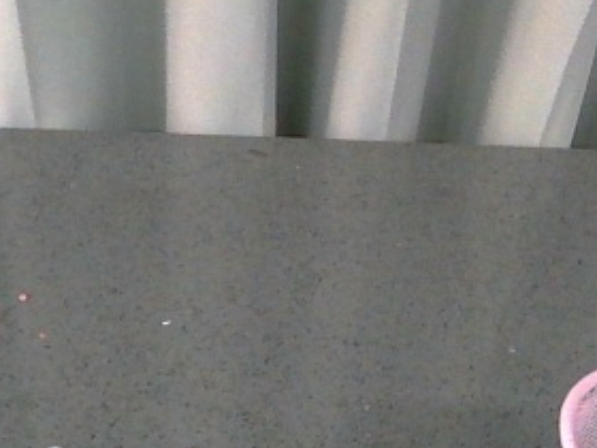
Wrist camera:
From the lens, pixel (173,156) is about 64.1 cm away.
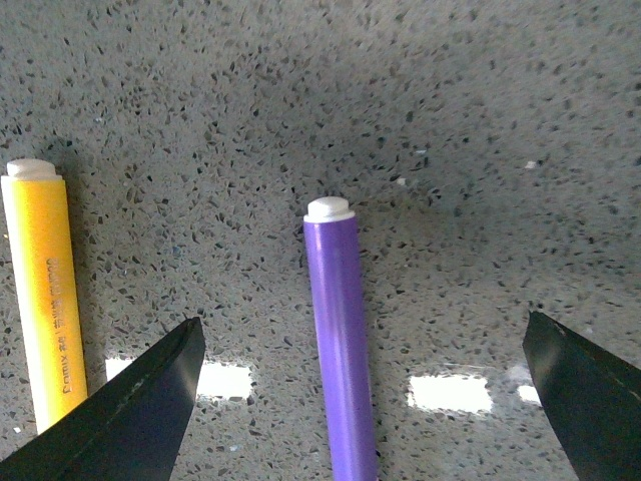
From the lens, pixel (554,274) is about 12.6 cm away.
